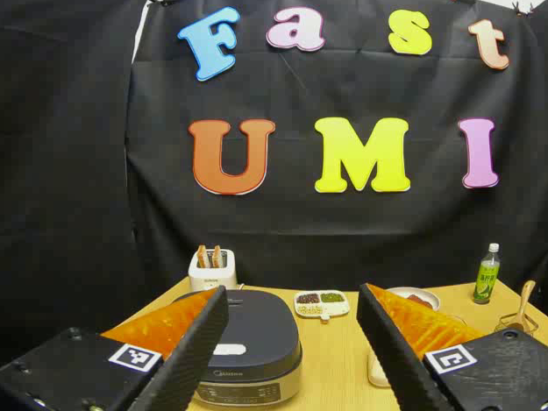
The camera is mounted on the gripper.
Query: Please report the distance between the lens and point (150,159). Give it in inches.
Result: 38.3
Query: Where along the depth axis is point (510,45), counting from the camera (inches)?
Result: 25.3
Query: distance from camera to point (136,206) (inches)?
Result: 39.7
